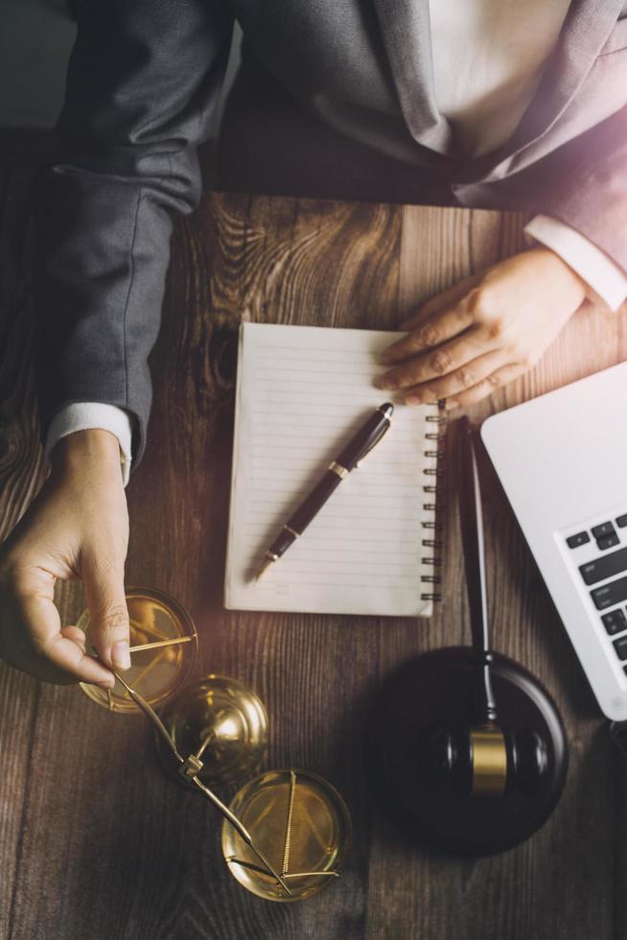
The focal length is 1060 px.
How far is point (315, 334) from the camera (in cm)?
77.9
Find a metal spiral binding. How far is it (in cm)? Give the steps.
Position in the image: (433, 503)
Edge pixels: (431, 599), (439, 401)
Size in the image = √((439 - 431)² + (599 - 401)²) = 198 px
True size ≈ 14.2 cm
Distance from the camera = focal length · true size / size in the image = 1060 · 14.2 / 198 = 76.0 cm
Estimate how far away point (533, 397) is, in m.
0.789
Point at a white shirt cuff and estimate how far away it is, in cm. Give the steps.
Position in the image: (92, 421)
Edge pixels: (55, 415), (130, 438)
Size in the image = √((130 - 55)² + (438 - 415)²) = 78 px
True size ≈ 5.3 cm
Distance from the camera = focal length · true size / size in the image = 1060 · 5.3 / 78 = 72.0 cm
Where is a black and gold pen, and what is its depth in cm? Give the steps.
Position in the image: (330, 482)
Edge pixels: (255, 578), (391, 406)
Size in the image = √((391 - 255)² + (578 - 406)²) = 219 px
True size ≈ 15.5 cm
Distance from the camera = focal length · true size / size in the image = 1060 · 15.5 / 219 = 75.0 cm
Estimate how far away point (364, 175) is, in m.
0.892
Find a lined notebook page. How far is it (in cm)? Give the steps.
Position in the image: (293, 458)
Edge pixels: (296, 326), (348, 611)
Size in the image = √((348 - 296)² + (611 - 326)²) = 290 px
True size ≈ 20.7 cm
Distance from the camera = focal length · true size / size in the image = 1060 · 20.7 / 290 = 75.7 cm
